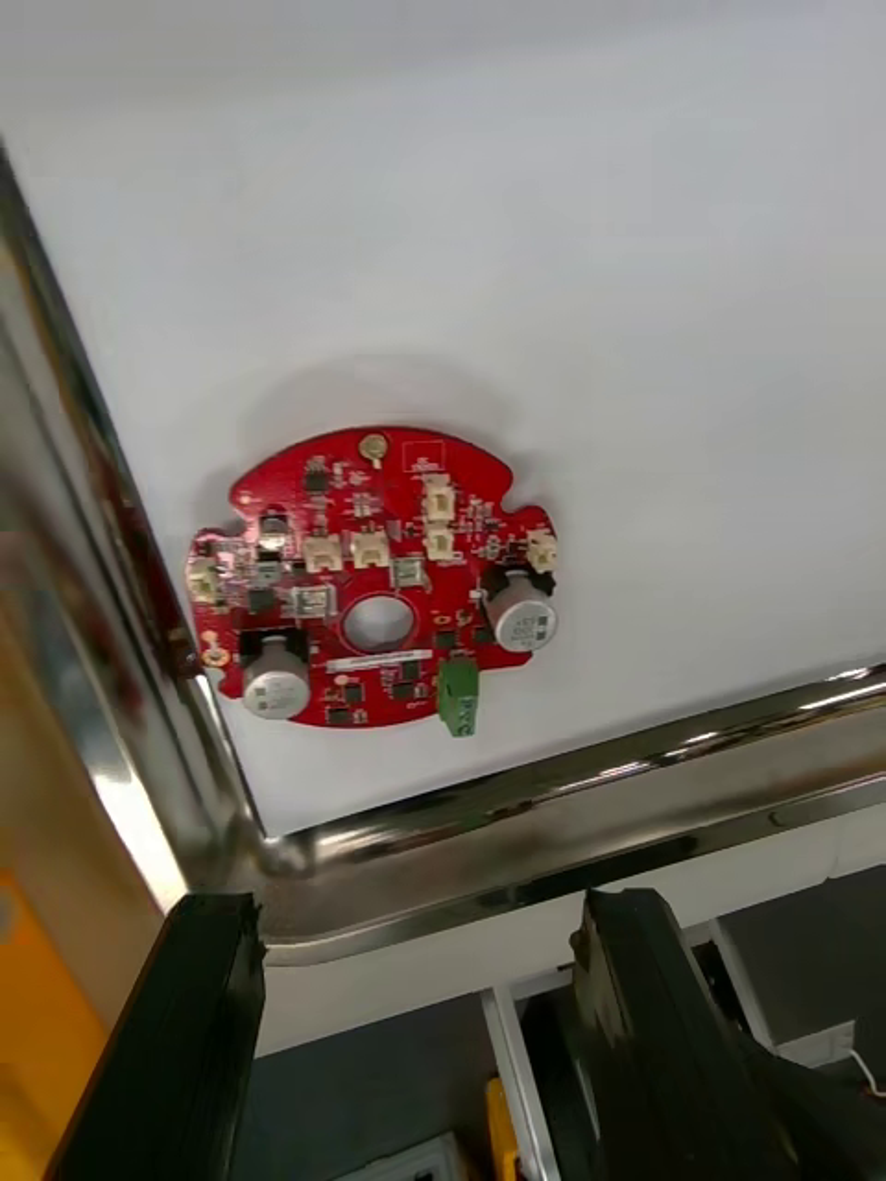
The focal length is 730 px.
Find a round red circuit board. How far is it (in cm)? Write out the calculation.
Location: (371, 584)
Endpoints: (186, 568), (555, 587)
Size in the image = √((555 - 186)² + (587 - 568)²) = 369 px
True size ≈ 9.1 cm
Distance from the camera = focal length × true size / size in the image = 730 × 9.1 / 369 = 18.0 cm
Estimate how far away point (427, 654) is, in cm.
20.0
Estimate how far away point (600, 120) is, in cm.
16.0
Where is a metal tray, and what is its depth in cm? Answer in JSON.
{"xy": [554, 775], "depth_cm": 23.0}
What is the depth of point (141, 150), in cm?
14.5
